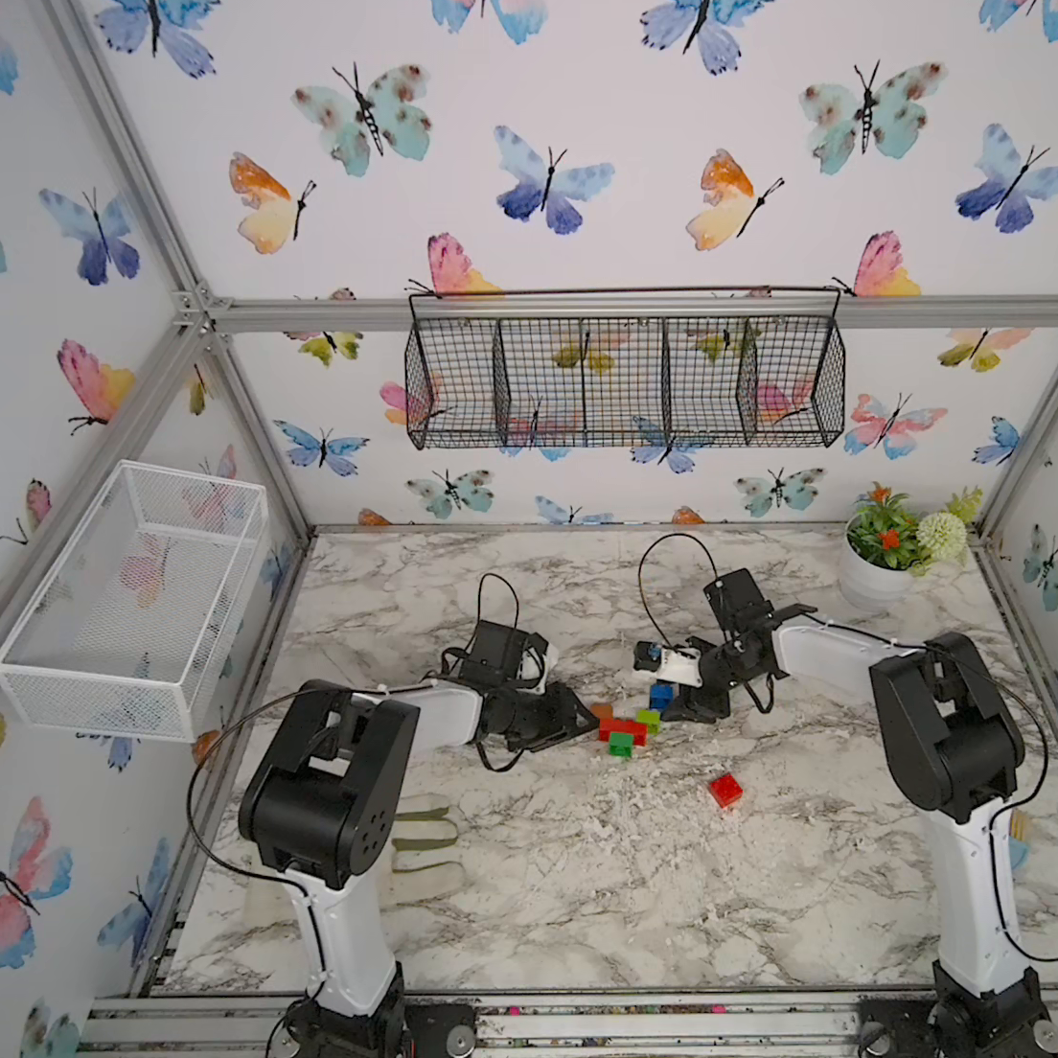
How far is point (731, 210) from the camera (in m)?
0.88
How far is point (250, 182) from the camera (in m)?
0.85
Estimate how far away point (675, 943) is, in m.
0.82
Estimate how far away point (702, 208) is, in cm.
87.5
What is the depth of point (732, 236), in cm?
90.5
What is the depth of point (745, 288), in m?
0.95
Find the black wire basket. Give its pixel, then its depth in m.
(516, 368), 1.002 m
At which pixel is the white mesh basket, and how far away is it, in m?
(145, 601), 0.880 m
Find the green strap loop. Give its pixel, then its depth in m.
(417, 842), 0.890 m
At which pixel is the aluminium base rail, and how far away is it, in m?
(128, 1047), 0.761 m
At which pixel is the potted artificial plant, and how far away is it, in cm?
(889, 546), 100.8 cm
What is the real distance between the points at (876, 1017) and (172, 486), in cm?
93.9
